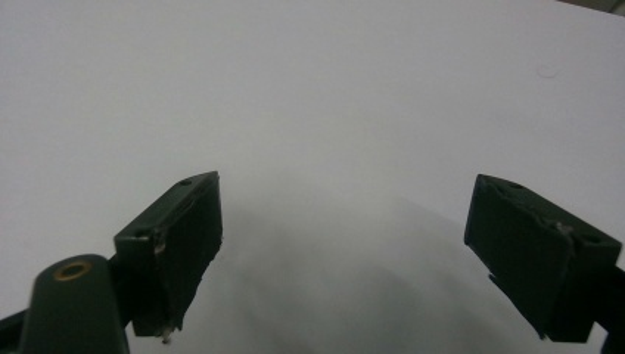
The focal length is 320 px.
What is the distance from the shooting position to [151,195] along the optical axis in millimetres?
142

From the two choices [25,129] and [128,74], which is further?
[128,74]

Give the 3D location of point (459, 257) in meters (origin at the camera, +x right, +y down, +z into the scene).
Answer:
(0.063, 0.035, 0.137)

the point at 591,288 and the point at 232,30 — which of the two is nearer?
the point at 591,288

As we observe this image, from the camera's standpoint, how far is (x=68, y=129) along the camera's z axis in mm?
161

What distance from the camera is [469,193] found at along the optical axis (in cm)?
15.8

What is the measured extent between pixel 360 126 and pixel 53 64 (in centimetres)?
18.6

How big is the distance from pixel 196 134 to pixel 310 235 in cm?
8.1

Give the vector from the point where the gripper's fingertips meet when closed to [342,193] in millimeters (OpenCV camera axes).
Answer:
(6, 2, 39)

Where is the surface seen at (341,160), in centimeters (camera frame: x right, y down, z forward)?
(1.5, -0.8, 16.4)

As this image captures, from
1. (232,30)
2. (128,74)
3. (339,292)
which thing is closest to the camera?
(339,292)

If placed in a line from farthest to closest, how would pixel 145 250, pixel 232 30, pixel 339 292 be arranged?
1. pixel 232 30
2. pixel 339 292
3. pixel 145 250

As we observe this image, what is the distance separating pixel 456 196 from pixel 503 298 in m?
0.049

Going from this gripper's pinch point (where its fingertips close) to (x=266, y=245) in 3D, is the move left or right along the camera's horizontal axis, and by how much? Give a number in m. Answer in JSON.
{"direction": "left", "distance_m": 0.028}

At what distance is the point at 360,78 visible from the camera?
0.208m

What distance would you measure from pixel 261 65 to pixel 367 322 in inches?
6.41

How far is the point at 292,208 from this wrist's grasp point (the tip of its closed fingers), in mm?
38

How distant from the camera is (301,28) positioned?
23.9cm

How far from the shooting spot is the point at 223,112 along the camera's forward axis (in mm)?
177

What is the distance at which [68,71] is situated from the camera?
187mm

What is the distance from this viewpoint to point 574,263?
0.064 m

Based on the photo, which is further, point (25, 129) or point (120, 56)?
point (120, 56)

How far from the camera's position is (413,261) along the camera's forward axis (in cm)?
13.4

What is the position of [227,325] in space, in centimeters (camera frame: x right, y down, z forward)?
(-3.0, 5.3, 11.4)

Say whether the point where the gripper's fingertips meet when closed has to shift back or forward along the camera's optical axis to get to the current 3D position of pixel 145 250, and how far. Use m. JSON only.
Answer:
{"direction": "back", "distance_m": 0.048}

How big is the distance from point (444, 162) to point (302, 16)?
162mm

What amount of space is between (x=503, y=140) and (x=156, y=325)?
0.628 feet
